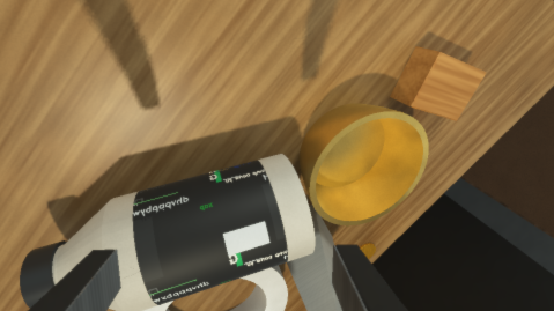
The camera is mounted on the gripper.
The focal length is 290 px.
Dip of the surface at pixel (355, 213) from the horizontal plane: 82 degrees
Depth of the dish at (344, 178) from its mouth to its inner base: 1.2 inches
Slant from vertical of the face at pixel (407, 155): 10 degrees
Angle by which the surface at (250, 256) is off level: 4 degrees
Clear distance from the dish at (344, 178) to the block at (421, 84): 0.3 inches
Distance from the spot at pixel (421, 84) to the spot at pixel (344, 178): 3.3 inches
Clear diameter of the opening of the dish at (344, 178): 2.9 inches
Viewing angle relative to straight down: 36 degrees
